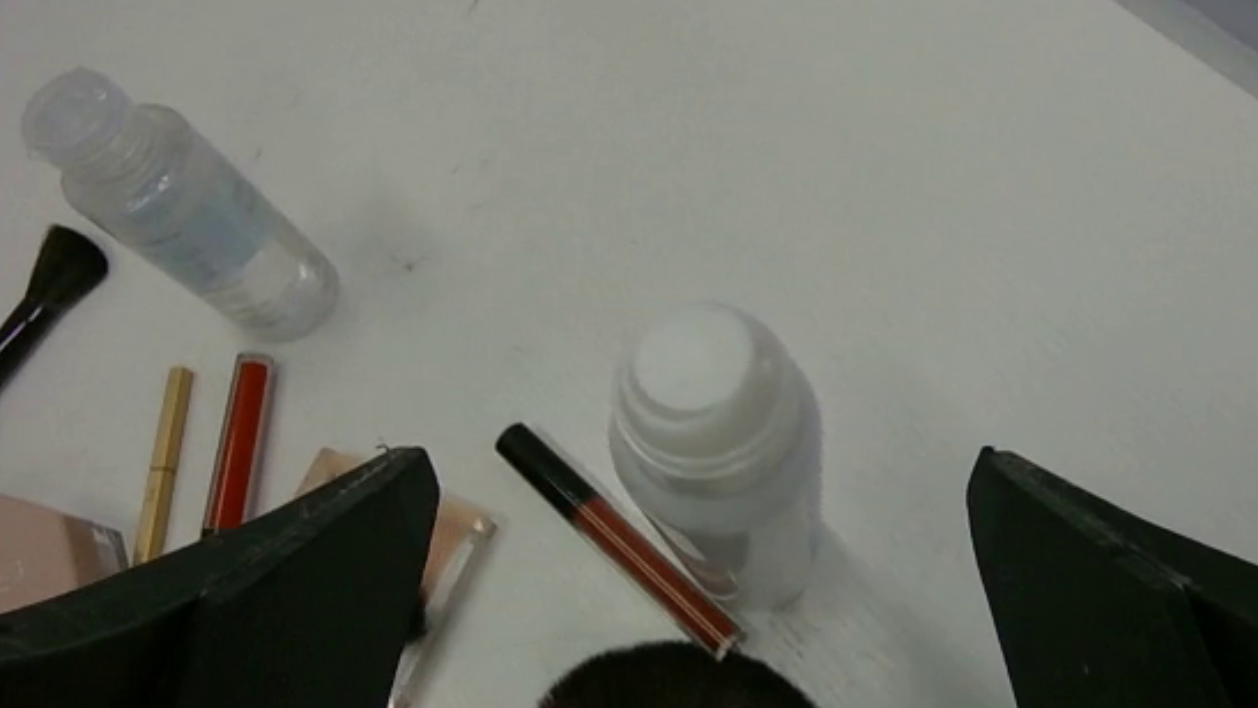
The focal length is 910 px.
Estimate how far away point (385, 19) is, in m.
0.401
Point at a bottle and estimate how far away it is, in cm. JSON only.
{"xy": [139, 171], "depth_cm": 25.3}
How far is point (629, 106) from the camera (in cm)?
36.6
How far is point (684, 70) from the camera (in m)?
0.370
